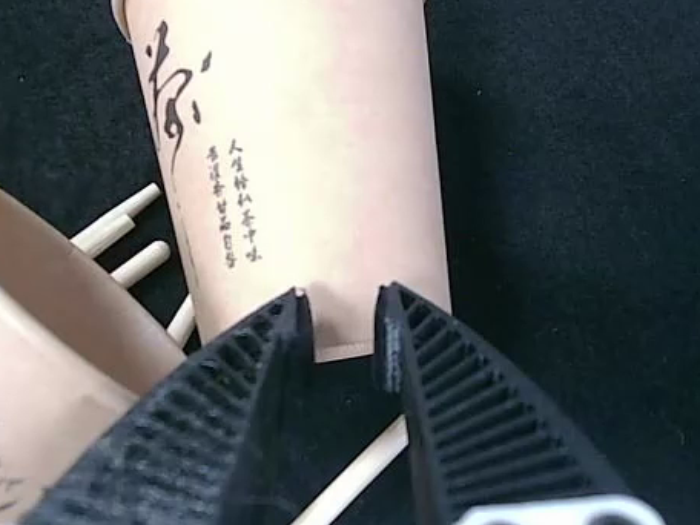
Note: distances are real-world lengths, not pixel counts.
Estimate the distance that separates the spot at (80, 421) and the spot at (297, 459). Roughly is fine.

approximately 8 cm

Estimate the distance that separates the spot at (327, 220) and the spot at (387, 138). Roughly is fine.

approximately 2 cm

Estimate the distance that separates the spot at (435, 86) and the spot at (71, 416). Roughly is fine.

approximately 14 cm

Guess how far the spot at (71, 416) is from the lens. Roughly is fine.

approximately 10 cm

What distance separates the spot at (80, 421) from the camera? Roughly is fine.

approximately 10 cm

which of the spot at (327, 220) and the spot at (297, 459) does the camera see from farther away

the spot at (297, 459)

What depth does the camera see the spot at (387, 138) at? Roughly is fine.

approximately 13 cm

